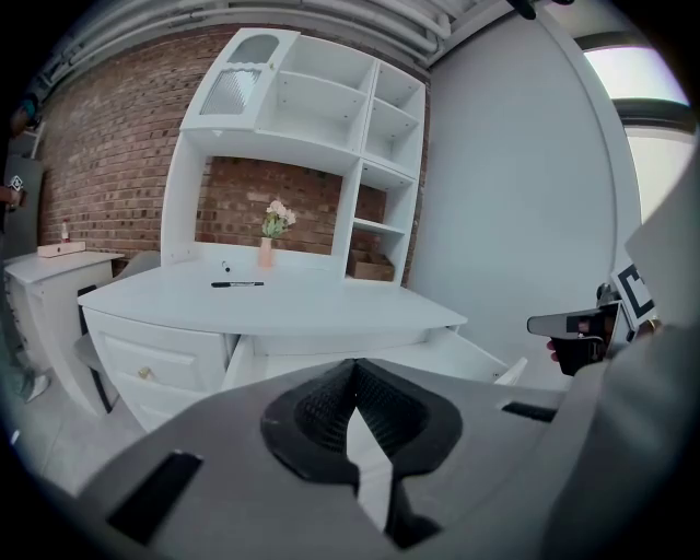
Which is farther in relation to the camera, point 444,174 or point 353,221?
point 444,174

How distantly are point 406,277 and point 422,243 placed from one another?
26.5 centimetres

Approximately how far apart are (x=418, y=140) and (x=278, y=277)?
88.2cm

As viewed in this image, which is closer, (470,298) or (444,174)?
(470,298)

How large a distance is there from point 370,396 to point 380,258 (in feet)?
2.41

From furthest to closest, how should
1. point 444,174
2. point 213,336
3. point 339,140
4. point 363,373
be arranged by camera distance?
point 444,174, point 339,140, point 213,336, point 363,373

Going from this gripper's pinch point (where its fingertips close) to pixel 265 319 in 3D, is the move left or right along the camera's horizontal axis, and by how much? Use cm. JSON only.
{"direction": "left", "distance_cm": 16.2}

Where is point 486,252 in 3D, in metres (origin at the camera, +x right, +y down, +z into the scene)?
(0.653, -0.126, 0.664)

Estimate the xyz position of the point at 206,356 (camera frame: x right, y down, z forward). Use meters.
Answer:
(-0.250, 0.135, 0.216)

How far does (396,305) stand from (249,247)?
69.4 centimetres

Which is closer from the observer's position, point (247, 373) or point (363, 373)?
point (363, 373)

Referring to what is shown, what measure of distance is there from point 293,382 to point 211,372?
0.30 m

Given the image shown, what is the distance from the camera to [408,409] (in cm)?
6.1

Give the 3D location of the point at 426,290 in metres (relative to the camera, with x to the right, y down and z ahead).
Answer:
(0.483, 0.079, 1.008)

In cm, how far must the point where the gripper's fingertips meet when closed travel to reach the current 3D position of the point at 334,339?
30.3

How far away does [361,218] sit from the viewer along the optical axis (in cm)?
93.7

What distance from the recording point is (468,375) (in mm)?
356

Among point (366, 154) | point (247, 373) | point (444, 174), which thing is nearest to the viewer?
point (247, 373)

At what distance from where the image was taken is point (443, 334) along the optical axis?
1.543 feet

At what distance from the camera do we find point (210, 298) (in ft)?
0.99

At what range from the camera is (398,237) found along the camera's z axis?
2.481ft

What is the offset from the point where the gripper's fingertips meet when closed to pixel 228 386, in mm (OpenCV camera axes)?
(-171, 91, 56)

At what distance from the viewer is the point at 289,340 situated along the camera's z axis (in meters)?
0.35

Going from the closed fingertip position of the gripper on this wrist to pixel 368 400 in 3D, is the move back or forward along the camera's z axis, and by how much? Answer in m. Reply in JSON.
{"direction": "back", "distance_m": 0.021}

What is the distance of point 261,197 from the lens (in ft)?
2.41

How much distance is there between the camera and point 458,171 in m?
0.78

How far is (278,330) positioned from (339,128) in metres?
1.00
